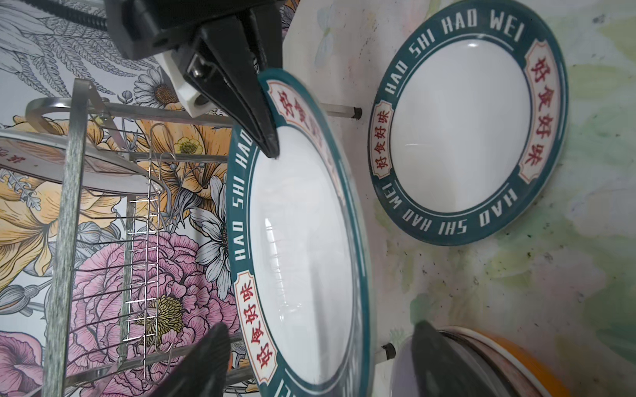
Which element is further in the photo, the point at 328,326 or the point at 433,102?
the point at 433,102

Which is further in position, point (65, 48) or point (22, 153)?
point (65, 48)

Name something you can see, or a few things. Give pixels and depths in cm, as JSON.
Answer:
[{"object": "matching plate", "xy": [465, 120], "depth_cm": 23.5}]

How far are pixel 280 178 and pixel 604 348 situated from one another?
0.225 metres

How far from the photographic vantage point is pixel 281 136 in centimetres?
16.8

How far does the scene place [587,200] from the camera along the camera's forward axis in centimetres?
16.1

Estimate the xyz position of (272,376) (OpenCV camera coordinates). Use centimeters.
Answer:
(-3.2, 11.6, 18.6)

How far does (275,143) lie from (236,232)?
10.5 cm

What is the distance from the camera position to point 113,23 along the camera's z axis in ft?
0.404

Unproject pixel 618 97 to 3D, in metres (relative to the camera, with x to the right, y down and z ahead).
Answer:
(0.176, -0.056, 0.148)

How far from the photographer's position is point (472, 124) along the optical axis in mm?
230

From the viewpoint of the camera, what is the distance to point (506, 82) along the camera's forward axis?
20.3 centimetres

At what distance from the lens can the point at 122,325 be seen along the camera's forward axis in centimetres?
56.2

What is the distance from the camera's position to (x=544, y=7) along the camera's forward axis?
0.589 ft

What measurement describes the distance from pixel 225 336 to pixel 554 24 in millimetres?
266

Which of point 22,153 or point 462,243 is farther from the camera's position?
point 22,153

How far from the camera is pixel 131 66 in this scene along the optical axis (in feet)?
2.119

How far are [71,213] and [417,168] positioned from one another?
33.6 centimetres
